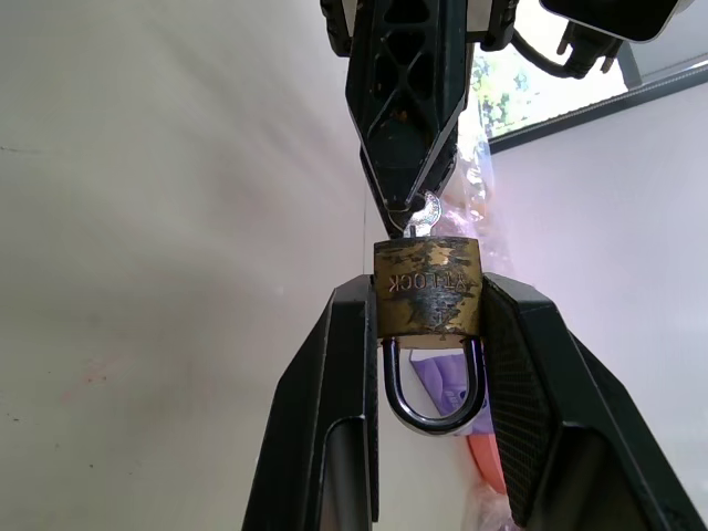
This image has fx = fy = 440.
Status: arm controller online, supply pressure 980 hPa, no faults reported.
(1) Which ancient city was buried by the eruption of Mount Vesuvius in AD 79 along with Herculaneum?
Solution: Pompeii
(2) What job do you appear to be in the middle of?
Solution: I seem to be turning or inserting a key in a padlock that is held between two black fingers.
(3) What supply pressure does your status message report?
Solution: 980 hPa
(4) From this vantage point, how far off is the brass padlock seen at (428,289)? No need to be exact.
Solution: ~0.09 m
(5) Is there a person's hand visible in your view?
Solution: No, only grippers are visible.
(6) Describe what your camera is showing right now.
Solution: Two black gripper fingers hold a worn brass padlock with its shackle pointing down, while another black gripper reaches from above to a silver key at the lock, with a pale surface, plastic packaging and a bright window behind.
